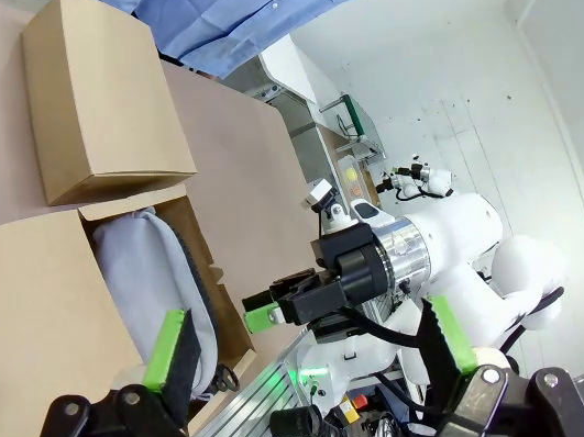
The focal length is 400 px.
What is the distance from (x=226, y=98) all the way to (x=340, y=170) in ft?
4.02

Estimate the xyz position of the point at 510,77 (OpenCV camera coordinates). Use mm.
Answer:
(1890, -1208, 2935)

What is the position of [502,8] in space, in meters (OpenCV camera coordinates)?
(1.893, -1.878, 2.885)

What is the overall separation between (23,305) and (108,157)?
18.9cm

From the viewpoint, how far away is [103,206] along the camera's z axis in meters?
0.36

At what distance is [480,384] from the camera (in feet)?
0.28

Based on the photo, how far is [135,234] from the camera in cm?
40.3

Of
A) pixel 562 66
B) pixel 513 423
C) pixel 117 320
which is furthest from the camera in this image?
pixel 562 66

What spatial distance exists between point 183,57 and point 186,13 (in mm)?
124

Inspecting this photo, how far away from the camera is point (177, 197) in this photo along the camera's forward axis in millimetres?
466

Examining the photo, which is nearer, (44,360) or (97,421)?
(97,421)

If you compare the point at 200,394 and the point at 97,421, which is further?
the point at 200,394

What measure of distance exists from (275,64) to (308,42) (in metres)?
1.52

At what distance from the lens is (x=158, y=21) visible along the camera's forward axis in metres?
0.72

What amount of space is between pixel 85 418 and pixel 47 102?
0.39 meters

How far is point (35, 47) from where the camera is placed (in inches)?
14.30

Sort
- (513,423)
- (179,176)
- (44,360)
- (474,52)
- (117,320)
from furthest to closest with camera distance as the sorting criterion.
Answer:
(474,52), (179,176), (117,320), (44,360), (513,423)

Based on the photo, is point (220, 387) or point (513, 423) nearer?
point (513, 423)

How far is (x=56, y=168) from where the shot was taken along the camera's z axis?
1.202 feet

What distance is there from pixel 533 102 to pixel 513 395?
11.798 feet

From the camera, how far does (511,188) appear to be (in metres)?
2.97

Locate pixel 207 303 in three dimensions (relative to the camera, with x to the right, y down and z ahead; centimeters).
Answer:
(-9.3, 9.4, 42.5)

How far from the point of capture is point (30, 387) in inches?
7.95
